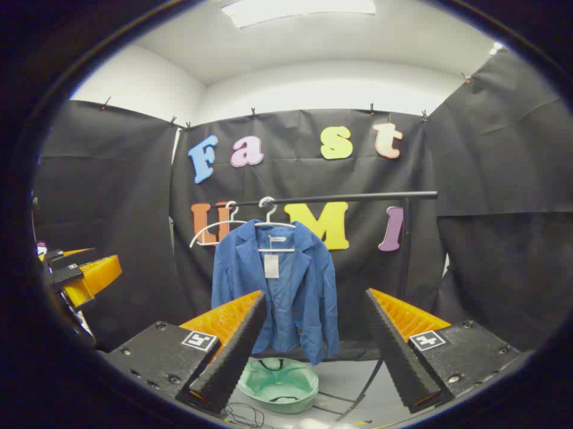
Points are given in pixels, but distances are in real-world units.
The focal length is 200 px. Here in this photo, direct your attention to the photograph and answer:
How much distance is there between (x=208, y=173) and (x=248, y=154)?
31.3cm

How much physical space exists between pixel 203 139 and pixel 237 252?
109.0 centimetres

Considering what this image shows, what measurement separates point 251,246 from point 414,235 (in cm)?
91.8

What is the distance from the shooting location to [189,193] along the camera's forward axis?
123.5cm

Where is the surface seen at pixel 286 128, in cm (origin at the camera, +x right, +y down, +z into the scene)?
(-1.6, -65.2, 116.3)

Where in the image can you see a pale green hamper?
(278,384)

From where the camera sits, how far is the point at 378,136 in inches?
40.88

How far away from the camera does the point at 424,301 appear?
0.876 meters

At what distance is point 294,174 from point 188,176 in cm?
77.7

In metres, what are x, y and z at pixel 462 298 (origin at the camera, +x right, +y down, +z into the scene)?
(0.970, 0.549, 0.611)

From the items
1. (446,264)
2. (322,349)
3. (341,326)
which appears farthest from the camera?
(341,326)

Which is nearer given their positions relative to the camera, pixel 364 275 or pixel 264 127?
pixel 364 275

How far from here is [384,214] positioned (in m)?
0.997

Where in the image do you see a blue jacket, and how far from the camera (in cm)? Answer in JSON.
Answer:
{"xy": [289, 286], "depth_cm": 64.0}

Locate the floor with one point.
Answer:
(396,412)

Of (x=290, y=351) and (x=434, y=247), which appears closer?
(x=434, y=247)

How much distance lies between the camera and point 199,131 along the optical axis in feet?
4.068

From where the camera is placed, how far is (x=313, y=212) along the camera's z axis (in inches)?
42.76

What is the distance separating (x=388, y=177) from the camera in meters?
1.018

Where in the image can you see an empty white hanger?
(230, 223)

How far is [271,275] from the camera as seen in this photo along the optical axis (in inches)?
25.47

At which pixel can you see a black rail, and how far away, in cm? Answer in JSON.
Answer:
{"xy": [348, 196], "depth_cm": 44.7}
